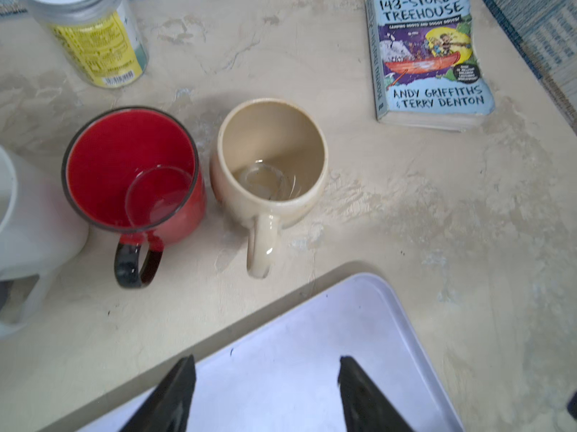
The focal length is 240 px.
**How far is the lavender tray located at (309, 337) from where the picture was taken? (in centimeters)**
I'd estimate 23.7 cm.

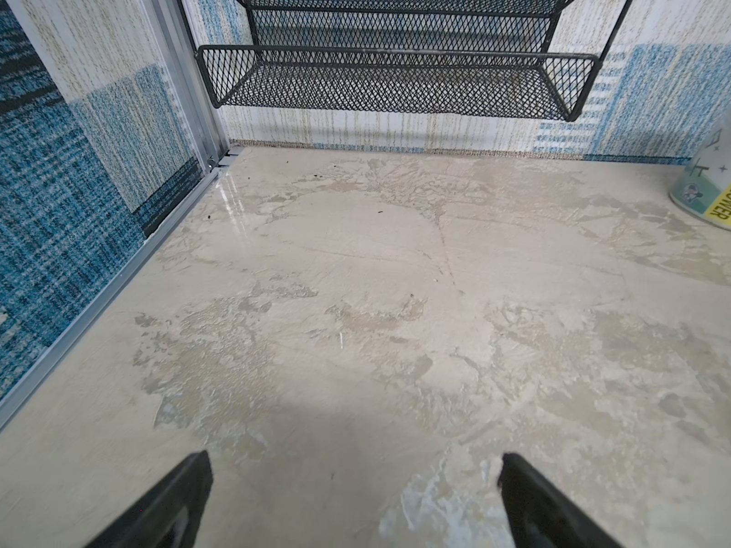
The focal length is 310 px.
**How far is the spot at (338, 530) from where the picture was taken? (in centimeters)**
I'd estimate 14.6 cm.

